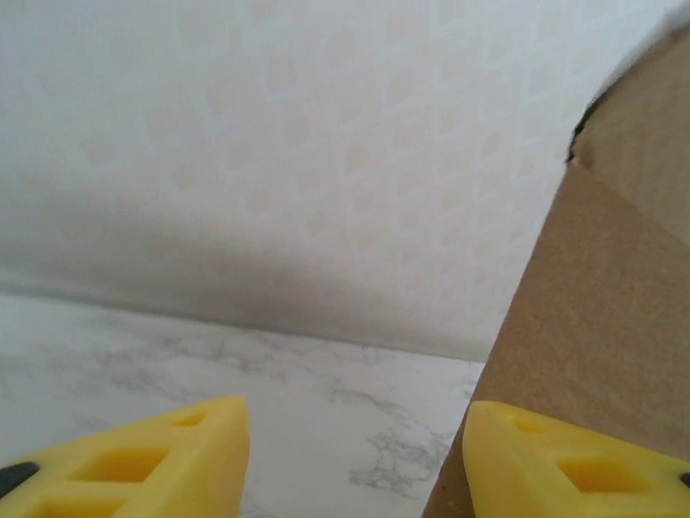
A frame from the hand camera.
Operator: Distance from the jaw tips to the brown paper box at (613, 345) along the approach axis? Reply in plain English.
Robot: Around 1.9 centimetres forward.
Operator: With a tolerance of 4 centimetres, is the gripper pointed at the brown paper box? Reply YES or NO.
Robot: NO
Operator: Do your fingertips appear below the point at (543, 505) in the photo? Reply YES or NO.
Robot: NO.
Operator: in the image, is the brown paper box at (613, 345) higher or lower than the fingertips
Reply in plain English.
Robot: In the image, the brown paper box at (613, 345) appears higher than the fingertips.
